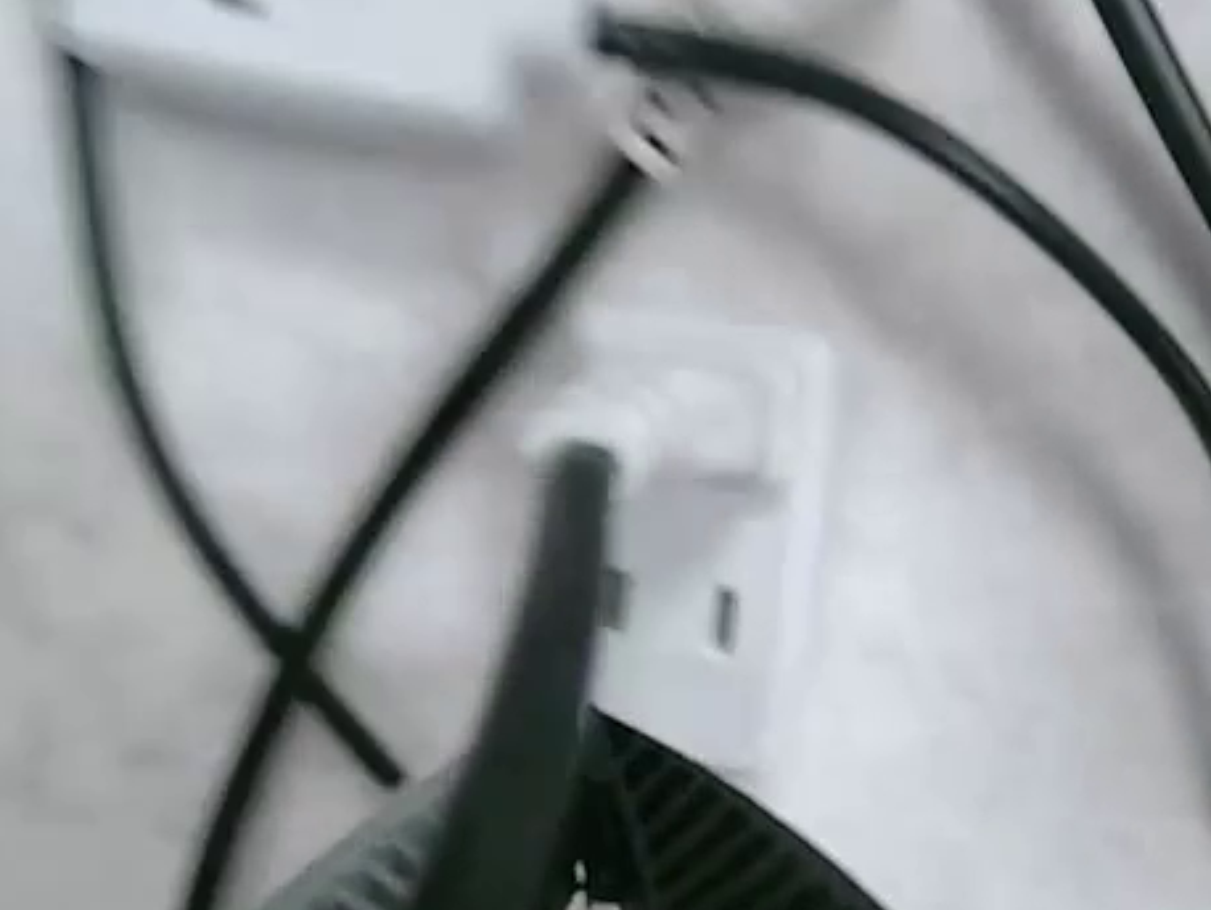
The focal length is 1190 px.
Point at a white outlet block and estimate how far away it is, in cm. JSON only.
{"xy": [329, 6], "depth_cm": 12.7}
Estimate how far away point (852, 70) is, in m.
0.138
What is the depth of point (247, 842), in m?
0.163
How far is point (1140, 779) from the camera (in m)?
0.144
